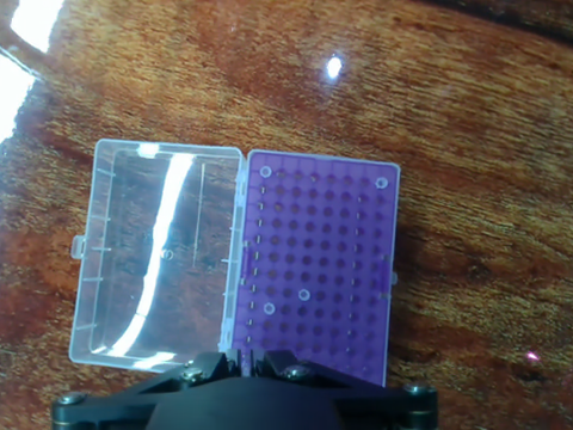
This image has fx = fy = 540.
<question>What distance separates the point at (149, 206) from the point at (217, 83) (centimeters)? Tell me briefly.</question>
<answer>9 cm or so.</answer>
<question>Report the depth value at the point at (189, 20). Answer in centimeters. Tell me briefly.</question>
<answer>Around 34 cm.</answer>
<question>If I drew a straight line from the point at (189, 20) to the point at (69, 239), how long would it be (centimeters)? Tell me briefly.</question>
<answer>Roughly 15 cm in a straight line.</answer>
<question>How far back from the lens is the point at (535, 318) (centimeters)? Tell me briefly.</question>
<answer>The depth is 34 cm.</answer>
